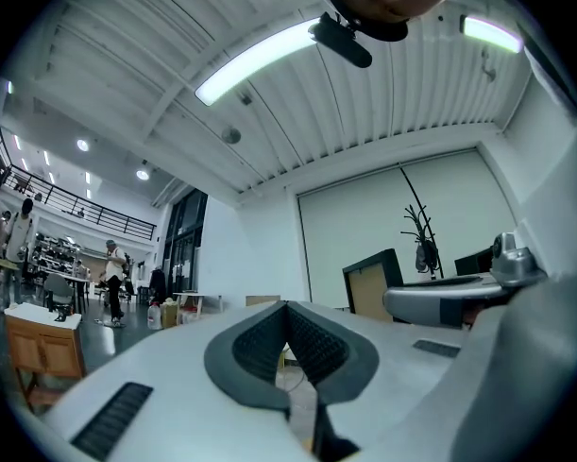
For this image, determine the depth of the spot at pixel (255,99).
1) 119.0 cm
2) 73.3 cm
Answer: 1)
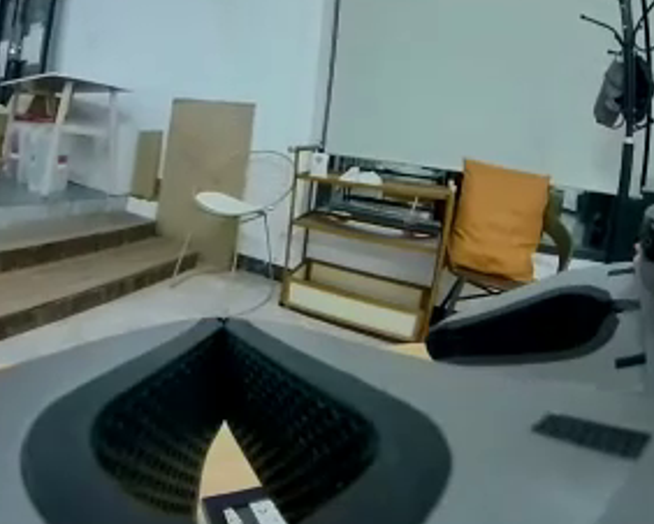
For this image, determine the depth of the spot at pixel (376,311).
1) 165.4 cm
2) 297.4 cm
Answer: 1)
